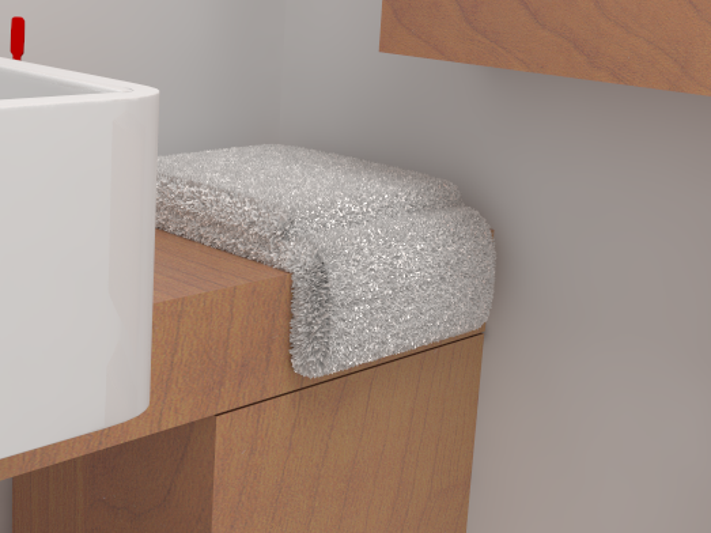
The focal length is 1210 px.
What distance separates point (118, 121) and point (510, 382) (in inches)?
31.2

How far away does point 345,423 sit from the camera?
4.21 ft

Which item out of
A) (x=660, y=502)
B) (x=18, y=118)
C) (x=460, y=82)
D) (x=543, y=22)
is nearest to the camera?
(x=18, y=118)

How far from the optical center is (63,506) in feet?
4.41

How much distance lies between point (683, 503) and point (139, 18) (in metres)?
0.81

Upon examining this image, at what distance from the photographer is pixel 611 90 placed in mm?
1278

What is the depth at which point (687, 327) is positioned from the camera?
4.15ft

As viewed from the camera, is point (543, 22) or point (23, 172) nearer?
point (23, 172)

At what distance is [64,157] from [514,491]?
0.88 metres

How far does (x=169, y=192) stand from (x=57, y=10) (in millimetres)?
249

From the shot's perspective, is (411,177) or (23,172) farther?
(411,177)

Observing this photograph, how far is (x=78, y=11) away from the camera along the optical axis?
1333 mm

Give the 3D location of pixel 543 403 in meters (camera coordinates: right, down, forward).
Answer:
(0.21, 0.15, 1.40)

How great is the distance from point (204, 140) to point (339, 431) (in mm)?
447

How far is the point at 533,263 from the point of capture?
4.52 ft

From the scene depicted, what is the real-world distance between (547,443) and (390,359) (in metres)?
0.22

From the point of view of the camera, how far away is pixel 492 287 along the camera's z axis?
53.3 inches

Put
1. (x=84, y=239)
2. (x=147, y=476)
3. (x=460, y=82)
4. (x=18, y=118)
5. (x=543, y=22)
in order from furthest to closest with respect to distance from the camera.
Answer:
(x=460, y=82) → (x=147, y=476) → (x=543, y=22) → (x=84, y=239) → (x=18, y=118)

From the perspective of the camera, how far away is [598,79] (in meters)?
1.10

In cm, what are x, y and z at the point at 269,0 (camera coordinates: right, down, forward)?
(-11, -35, 155)

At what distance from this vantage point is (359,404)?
1294mm

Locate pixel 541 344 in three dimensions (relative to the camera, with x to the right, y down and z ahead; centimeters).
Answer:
(21, 9, 139)
